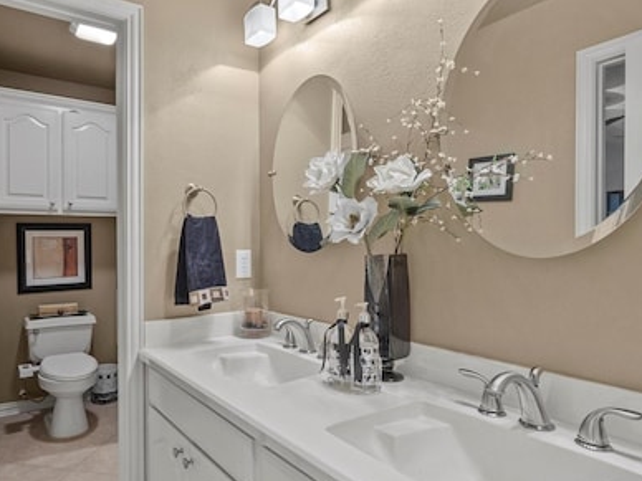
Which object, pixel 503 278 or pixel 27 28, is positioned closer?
pixel 503 278

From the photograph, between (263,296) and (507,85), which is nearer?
(507,85)

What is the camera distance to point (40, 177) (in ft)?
9.44

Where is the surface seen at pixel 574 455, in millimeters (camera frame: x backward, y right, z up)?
(-950, 472, -409)

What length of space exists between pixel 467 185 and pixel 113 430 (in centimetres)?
273

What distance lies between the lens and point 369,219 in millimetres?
1349

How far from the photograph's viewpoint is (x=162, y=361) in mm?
1544

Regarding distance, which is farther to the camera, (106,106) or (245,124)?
(106,106)

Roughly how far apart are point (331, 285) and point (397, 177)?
595 millimetres

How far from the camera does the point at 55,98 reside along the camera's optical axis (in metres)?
2.96

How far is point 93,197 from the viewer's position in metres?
3.13

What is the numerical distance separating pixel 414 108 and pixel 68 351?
2.90 metres

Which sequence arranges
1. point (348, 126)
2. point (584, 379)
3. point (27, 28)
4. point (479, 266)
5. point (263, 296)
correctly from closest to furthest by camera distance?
point (584, 379) < point (479, 266) < point (348, 126) < point (263, 296) < point (27, 28)

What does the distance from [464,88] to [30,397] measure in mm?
3445

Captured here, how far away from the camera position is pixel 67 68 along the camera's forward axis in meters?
3.13

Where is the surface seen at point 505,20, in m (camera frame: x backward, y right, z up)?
(-1.25, 0.45, 0.55)

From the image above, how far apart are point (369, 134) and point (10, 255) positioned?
9.30 feet

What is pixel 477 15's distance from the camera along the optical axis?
130 cm

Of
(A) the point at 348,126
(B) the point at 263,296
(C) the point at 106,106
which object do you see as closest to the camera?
(A) the point at 348,126

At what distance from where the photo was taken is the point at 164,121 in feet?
6.00

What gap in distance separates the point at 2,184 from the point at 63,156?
0.45 meters

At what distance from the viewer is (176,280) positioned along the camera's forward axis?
184cm

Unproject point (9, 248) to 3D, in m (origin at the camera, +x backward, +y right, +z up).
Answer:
(-3.04, -2.26, -0.06)
